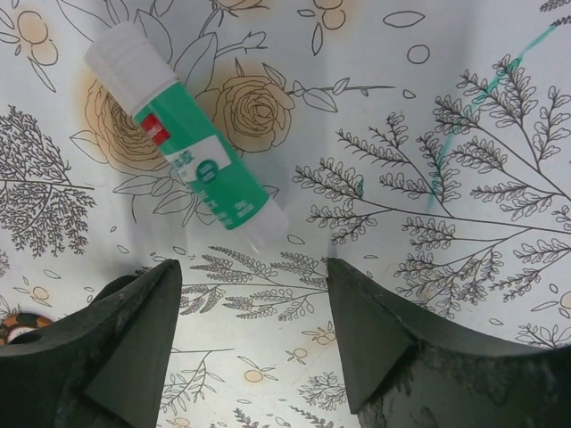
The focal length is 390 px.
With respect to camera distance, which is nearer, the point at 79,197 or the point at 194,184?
the point at 194,184

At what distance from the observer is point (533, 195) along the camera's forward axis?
13.6 centimetres

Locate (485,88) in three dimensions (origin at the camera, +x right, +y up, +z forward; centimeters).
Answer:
(6.1, 3.8, 12.3)

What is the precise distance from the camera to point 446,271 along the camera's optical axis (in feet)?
0.494

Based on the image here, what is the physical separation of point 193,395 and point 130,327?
0.121 m

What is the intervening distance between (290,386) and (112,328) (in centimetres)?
12.4

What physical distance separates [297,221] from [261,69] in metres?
0.055

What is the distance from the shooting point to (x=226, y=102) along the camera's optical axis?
0.423ft

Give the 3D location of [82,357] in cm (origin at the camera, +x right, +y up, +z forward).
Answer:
(-3.5, -2.5, 6.4)

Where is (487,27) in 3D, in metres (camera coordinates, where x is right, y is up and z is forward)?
(0.058, 0.054, 0.116)

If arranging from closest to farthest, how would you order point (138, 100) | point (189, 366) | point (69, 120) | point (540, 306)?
1. point (138, 100)
2. point (69, 120)
3. point (540, 306)
4. point (189, 366)

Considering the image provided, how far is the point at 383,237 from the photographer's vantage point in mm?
146

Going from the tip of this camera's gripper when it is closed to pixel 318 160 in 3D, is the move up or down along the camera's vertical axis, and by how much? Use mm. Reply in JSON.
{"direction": "up", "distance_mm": 39}

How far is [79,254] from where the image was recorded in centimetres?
15.9

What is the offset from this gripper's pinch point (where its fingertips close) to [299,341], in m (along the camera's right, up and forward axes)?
(0.019, -0.036, 0.021)

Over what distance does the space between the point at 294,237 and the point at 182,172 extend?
50mm

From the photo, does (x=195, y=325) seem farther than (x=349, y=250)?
Yes

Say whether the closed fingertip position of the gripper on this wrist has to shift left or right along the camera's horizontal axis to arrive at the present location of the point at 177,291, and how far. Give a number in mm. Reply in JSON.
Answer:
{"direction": "left", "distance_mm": 28}

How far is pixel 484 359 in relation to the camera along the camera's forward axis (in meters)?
0.049

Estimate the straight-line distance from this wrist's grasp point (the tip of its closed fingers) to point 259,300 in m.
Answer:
0.022

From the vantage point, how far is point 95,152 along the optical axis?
0.139m

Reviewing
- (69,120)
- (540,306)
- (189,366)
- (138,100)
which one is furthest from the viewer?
(189,366)

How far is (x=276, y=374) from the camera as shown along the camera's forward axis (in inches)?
7.06

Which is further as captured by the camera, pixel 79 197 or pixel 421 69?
pixel 79 197

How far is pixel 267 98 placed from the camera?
0.128 m

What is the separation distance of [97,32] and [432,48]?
0.346 ft

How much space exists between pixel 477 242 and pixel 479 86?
5.5 centimetres
